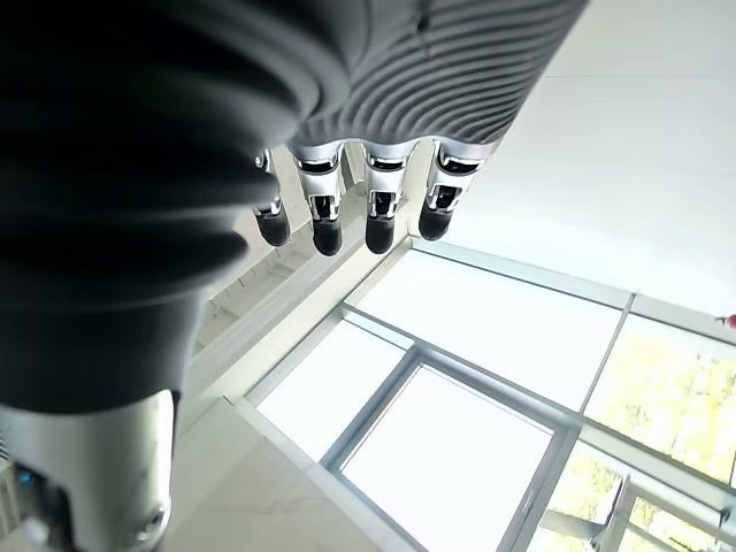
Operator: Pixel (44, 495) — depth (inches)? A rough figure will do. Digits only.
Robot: 3
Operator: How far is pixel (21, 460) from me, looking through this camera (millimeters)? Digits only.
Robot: 69
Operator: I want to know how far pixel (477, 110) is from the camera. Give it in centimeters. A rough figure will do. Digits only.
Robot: 8
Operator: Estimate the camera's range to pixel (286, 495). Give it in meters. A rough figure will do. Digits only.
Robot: 1.59
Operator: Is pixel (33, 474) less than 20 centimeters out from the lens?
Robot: yes
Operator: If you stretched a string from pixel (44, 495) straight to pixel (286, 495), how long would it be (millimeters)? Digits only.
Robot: 1746
